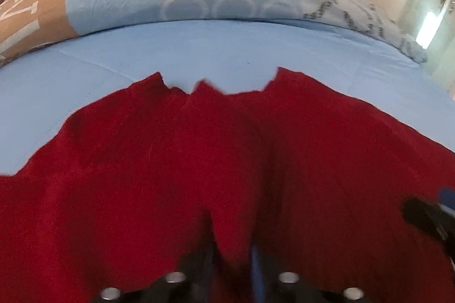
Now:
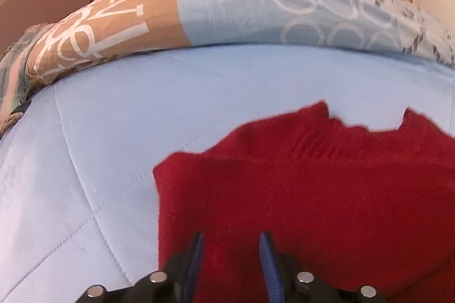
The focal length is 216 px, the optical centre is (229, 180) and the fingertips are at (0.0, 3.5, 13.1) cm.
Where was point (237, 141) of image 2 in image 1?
[65, 131]
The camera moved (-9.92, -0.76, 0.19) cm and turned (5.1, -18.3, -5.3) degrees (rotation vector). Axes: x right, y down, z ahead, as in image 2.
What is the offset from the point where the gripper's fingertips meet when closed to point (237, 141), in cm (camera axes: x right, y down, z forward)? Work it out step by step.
Match in image 1: (65, 131)
Lens distortion: too large to triangulate
Depth ≈ 19.7 cm
Right of the camera = (x - centre x) * depth / focal length = (237 - 229) * 19.7 / 216 = 0.7 cm
Down from the camera = (y - centre y) * depth / focal length = (141 - 180) * 19.7 / 216 = -3.6 cm
Offset = (right, down, depth) - fingertips = (0.7, -3.6, 19.7) - (0.0, 3.5, 13.1) = (0.7, -7.1, 6.6) cm
Would the fingertips close on that exact spot? no
